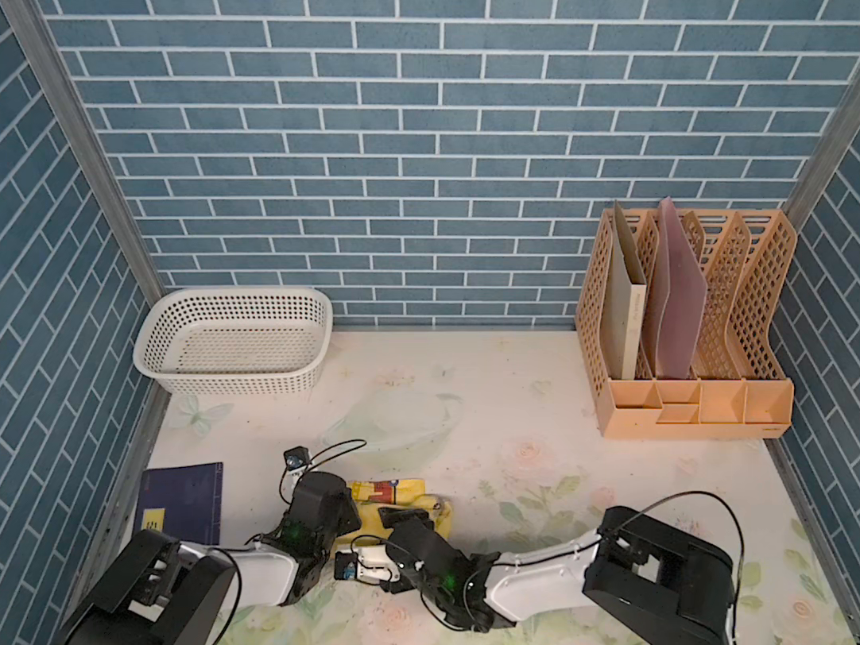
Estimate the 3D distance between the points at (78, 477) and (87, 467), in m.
0.03
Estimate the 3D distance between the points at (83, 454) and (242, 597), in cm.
53.9
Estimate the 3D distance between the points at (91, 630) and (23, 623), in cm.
48.6
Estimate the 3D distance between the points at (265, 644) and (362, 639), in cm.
14.1
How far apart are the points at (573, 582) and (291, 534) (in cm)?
36.3
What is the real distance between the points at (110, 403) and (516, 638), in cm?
78.8
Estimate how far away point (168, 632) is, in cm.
45.4
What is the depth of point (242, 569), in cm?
55.4
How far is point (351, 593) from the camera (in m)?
0.88
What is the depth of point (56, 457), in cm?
88.1
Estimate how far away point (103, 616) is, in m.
0.47
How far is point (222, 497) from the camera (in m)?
0.98
